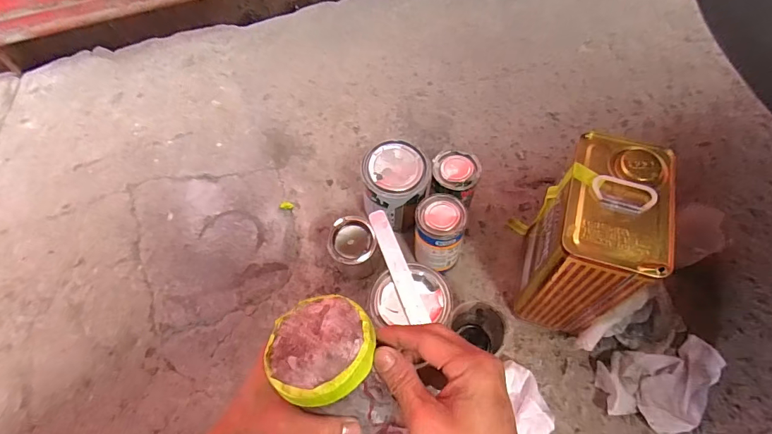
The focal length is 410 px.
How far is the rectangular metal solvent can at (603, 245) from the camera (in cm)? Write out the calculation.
Endpoints: (582, 134), (582, 331)
Actual span ~ 26.3 cm
Span in pixels = 331 - 134 = 197 px
Depth = focal length * actual span / span in pixels = 410 * 26.3 / 197 = 54.7 cm
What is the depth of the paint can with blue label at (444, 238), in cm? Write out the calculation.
Endpoints: (440, 194), (440, 272)
Actual span ~ 12.1 cm
Span in pixels = 272 - 194 = 78 px
Depth = focal length * actual span / span in pixels = 410 * 12.1 / 78 = 63.6 cm
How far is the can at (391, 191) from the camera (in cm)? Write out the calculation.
Endpoints: (395, 140), (395, 231)
Actual span ~ 15.1 cm
Span in pixels = 231 - 140 = 91 px
Depth = focal length * actual span / span in pixels = 410 * 15.1 / 91 = 68.0 cm
